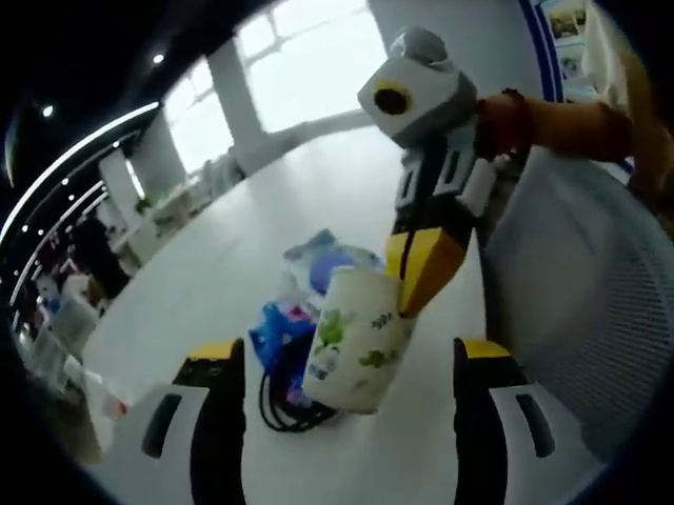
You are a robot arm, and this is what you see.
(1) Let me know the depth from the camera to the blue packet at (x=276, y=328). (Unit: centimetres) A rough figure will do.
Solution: Around 26 cm.
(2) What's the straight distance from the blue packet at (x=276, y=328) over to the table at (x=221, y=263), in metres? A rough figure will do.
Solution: Looks like 0.31 m.
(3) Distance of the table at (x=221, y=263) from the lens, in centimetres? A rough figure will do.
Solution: About 48 cm from the camera.
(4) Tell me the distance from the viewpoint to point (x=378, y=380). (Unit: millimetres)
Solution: 105 mm.
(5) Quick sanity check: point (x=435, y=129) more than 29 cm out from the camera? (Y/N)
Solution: N
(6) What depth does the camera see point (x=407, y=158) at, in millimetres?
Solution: Its depth is about 170 mm.
